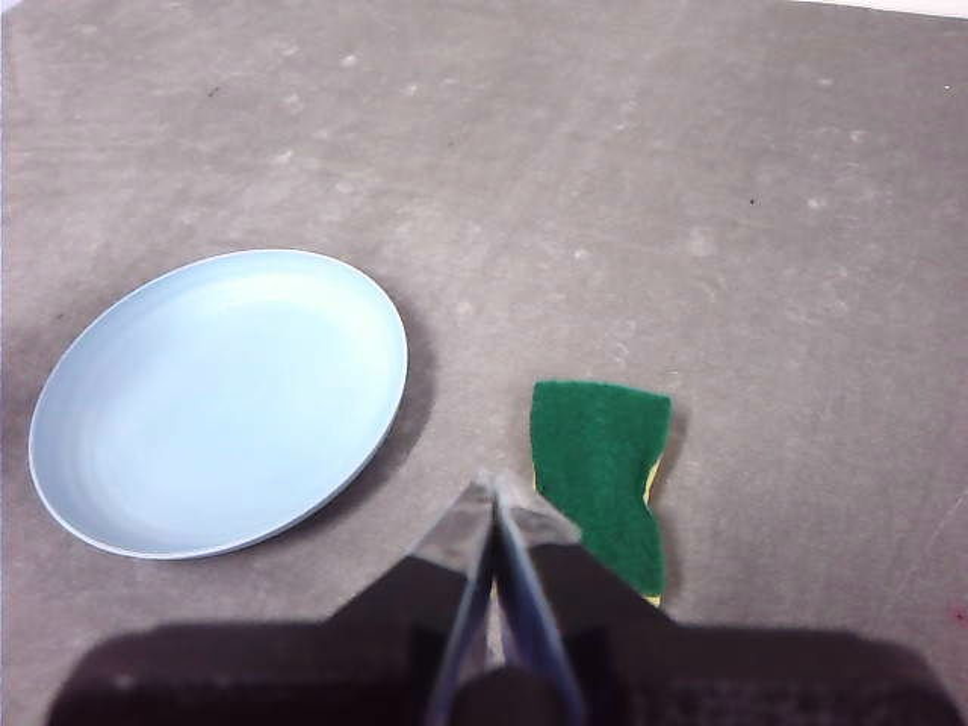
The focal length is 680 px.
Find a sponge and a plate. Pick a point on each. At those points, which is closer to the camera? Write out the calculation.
Sponge: at (599, 434), depth: about 31.5 cm
Plate: at (230, 394), depth: about 38.1 cm
Depths: 31.5 < 38.1
Closer: sponge
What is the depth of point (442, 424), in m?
0.37
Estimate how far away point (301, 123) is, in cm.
55.2
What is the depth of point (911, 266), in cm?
40.5
